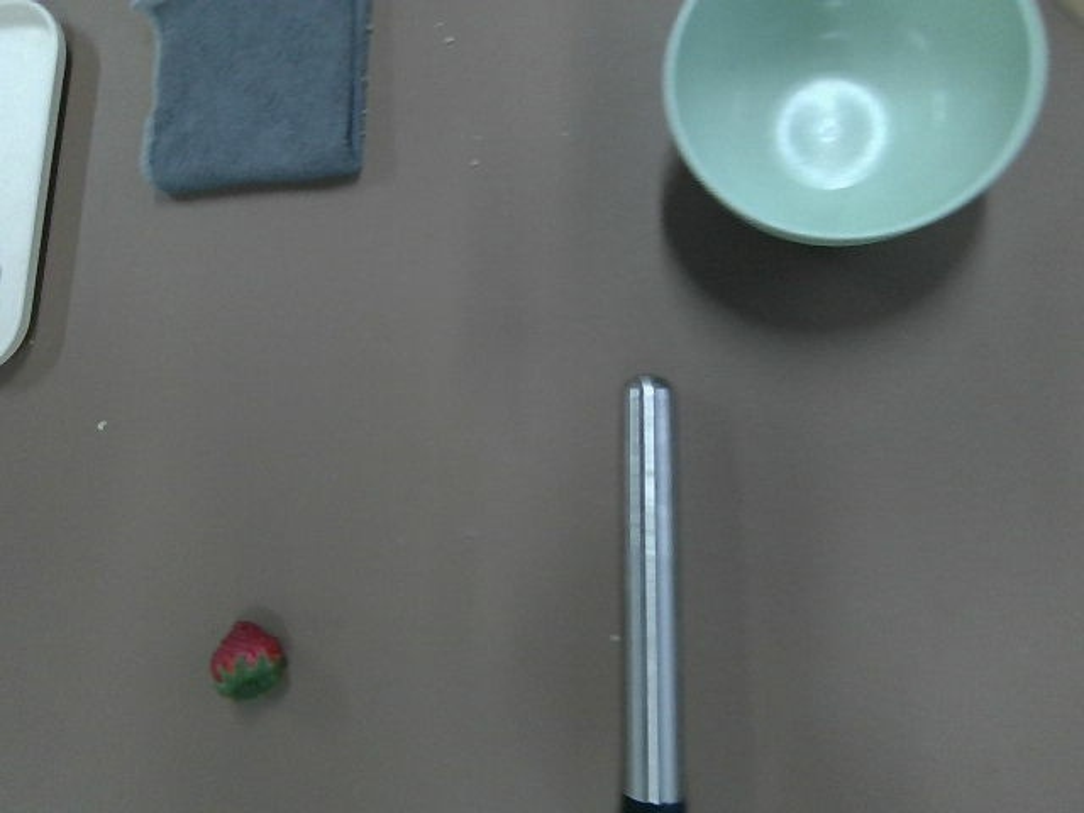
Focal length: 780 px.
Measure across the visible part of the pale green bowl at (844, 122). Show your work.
Actual size ≈ 12.7 cm
Edges: (669, 122), (1034, 122)
Size in the image = 1034 - 669 = 365 px
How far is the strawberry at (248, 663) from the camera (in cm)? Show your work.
Actual size ≈ 3.3 cm
Edges: (226, 695), (269, 634)
Size in the image = √((269 - 226)² + (695 - 634)²) = 75 px
Distance = focal length · actual size / size in the image = 780 · 3.3 / 75 = 34.3 cm
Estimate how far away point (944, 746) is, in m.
0.31
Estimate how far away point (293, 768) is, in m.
0.38
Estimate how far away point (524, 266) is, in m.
0.37
